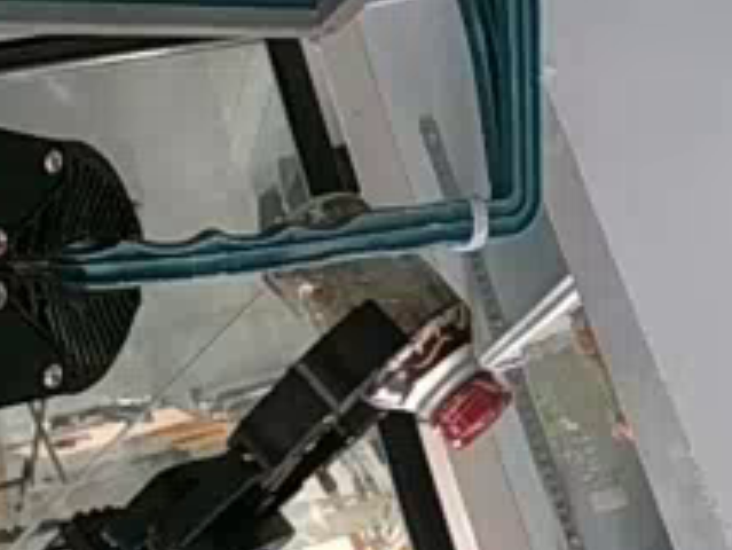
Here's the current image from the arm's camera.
**what depth is pixel 304,91 at
Reply in plain English.**
Pixel 304,91 has a depth from the camera of 821 mm.

**Compute the depth of pixel 221,328 in camera coordinates. Reply in plain English.**
From the viewpoint of this photo, pixel 221,328 is 780 mm away.

**Estimate depth: pixel 599,187. Reply in plain English.**
From where the picture was taken, pixel 599,187 is about 274 mm away.

**Depth estimate for pixel 558,496, please. Reply in plain English.**
Along the camera's viewing axis, pixel 558,496 is 698 mm out.

**Along the viewing direction, how far away is pixel 719,400? Reply in plain English.**
The camera's distance to pixel 719,400 comes out to 255 mm.

**Quick check: how far is pixel 558,496 from pixel 304,91? Reply in plain English.**
The distance of pixel 558,496 from pixel 304,91 is about 496 mm.

**How far away from the viewer does pixel 592,207 sit? Reply in plain English.**
Pixel 592,207 has a depth from the camera of 273 mm.

